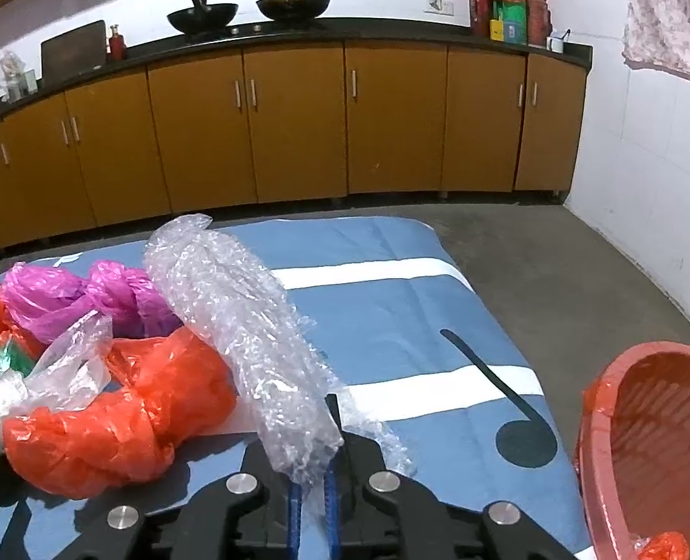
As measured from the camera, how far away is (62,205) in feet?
4.480

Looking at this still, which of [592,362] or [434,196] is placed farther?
[434,196]

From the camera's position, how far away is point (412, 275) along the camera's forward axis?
1.039 feet

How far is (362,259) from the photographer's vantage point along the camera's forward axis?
0.338 m

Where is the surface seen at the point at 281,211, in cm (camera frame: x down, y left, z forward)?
(-29.5, 26.9, 161.8)

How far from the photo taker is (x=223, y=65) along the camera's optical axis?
1.220m

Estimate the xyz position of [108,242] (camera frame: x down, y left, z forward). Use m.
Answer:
(-0.186, 1.032, 1.462)

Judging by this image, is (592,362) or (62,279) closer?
(62,279)

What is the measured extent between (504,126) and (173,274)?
67.16 inches

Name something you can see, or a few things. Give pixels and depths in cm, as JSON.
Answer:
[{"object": "dark counter", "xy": [376, 34], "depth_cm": 123.6}]

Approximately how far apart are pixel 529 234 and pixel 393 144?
675 millimetres

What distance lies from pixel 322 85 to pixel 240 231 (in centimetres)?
116.2

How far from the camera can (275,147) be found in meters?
1.437

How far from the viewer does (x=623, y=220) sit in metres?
1.356

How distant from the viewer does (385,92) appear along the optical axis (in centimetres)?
137.4

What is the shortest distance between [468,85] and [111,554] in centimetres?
168.1

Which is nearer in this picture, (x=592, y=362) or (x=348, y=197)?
(x=592, y=362)

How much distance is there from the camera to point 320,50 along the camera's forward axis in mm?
1250
